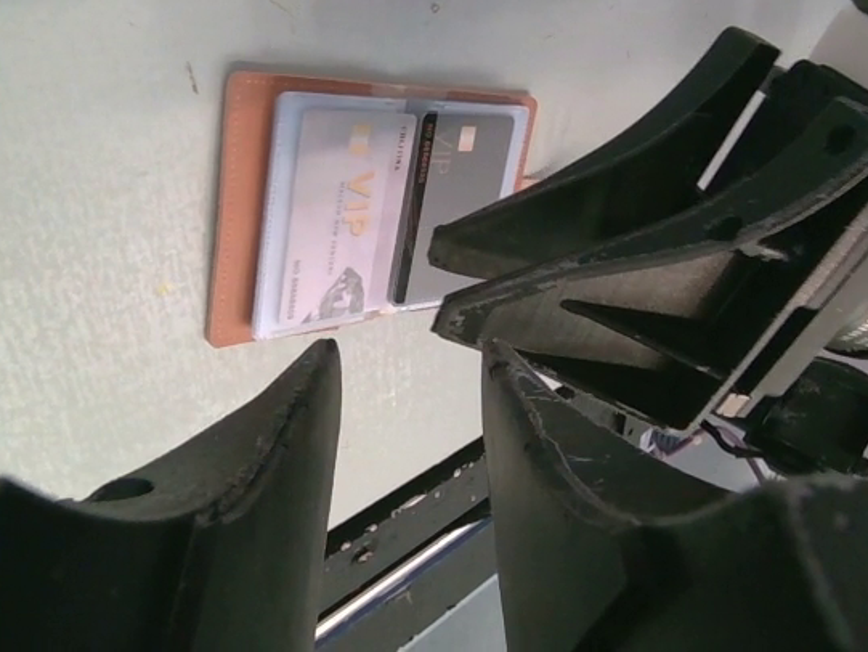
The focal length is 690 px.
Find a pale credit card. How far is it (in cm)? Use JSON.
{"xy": [348, 185], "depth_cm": 26.7}
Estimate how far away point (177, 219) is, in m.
0.24
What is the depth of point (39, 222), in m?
0.21
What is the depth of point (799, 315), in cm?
19.1
